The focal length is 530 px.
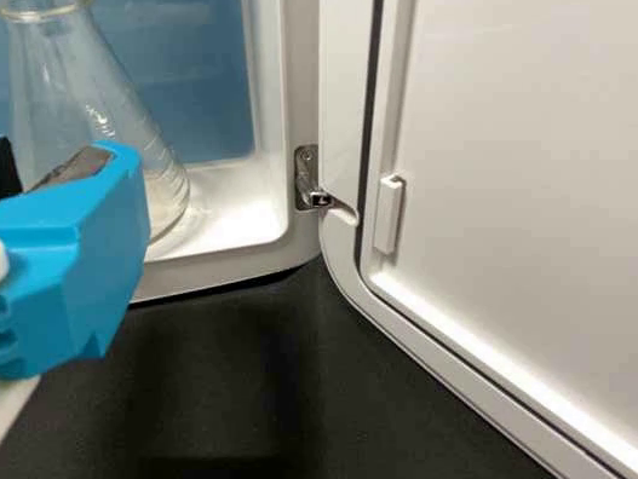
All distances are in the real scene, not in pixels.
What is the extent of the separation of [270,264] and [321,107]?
93 mm

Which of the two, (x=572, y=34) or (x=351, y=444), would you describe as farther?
(x=351, y=444)

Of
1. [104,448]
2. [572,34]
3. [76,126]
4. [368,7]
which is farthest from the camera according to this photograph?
[76,126]

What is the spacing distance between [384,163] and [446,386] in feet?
0.334

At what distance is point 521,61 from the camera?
14.6 cm

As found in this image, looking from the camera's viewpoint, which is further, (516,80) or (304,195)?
(304,195)

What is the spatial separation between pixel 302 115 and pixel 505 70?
9.7 cm

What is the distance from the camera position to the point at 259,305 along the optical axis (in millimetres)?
268

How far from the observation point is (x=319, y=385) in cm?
23.1

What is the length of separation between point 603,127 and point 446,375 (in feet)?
0.400

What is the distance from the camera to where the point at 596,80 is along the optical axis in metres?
0.134

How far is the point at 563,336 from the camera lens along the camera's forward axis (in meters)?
0.172

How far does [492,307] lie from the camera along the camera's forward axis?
0.190m

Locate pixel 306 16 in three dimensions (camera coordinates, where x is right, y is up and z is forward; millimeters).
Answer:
(-5, 83, 201)

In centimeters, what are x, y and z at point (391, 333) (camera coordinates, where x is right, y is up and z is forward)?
(3.3, -4.3, 24.0)

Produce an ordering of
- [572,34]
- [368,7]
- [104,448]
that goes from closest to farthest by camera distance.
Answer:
[572,34] → [368,7] → [104,448]

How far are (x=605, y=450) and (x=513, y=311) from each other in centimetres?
5.1

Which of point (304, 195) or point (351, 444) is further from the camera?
point (304, 195)

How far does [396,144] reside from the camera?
0.639ft

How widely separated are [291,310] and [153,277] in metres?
0.071

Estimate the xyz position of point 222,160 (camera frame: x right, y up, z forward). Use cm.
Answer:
(-6.0, 4.9, 32.3)

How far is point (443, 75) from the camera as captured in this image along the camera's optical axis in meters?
0.167

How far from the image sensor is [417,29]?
0.168 m
